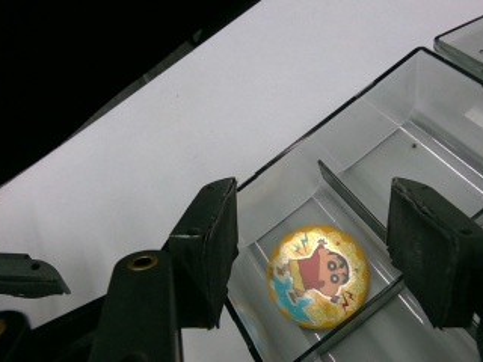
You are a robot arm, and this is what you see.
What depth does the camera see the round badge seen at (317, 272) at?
Around 0.141 m.

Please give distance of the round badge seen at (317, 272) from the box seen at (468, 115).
Around 0.092 m.

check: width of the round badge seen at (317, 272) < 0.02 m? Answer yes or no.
No.

